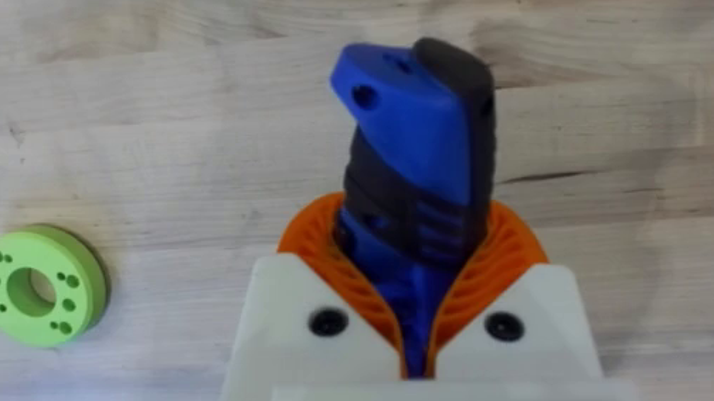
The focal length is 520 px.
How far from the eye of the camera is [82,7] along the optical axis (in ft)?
1.149

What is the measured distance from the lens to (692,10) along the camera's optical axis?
290 millimetres

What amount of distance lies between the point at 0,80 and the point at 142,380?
0.236 m

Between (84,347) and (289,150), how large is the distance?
0.737 ft

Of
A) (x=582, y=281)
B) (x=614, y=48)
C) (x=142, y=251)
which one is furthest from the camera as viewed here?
(x=142, y=251)

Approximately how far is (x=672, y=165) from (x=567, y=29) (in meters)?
0.109

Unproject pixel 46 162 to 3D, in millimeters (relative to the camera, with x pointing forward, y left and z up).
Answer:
(381, 216, 27)

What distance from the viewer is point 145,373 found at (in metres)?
0.410

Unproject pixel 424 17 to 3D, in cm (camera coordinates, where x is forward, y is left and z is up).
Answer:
(31.7, -4.2, 11.4)

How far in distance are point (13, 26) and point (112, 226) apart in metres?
0.147

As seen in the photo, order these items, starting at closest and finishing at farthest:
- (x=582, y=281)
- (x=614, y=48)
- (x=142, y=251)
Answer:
(x=614, y=48), (x=582, y=281), (x=142, y=251)

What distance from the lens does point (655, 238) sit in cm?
32.5

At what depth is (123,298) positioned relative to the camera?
397 millimetres

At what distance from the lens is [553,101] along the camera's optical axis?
31.5 centimetres

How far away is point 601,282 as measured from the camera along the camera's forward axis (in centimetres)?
33.7

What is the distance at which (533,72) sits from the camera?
0.314 meters

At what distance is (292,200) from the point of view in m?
0.359

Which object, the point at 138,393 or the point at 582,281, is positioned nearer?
the point at 582,281

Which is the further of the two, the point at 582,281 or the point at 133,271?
the point at 133,271

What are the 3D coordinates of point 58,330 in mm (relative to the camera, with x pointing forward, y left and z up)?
(392, 212, -93)

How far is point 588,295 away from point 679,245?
0.218 ft

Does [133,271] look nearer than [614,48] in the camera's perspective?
No

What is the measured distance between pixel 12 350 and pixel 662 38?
0.512 m
